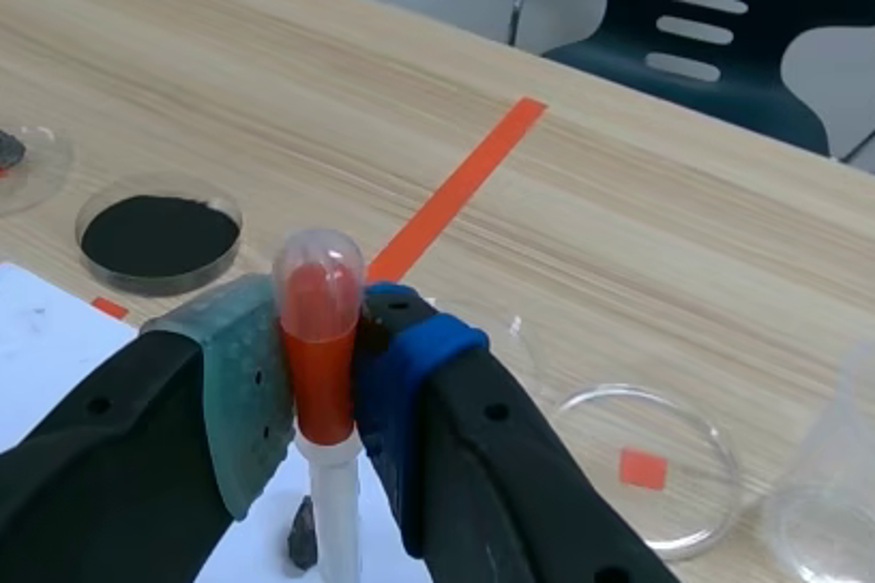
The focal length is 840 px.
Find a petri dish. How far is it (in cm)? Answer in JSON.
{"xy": [653, 457], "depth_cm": 39.6}
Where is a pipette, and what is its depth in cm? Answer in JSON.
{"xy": [318, 266], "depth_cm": 10.8}
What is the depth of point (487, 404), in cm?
8.9
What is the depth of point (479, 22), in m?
1.31
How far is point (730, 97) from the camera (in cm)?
120.4
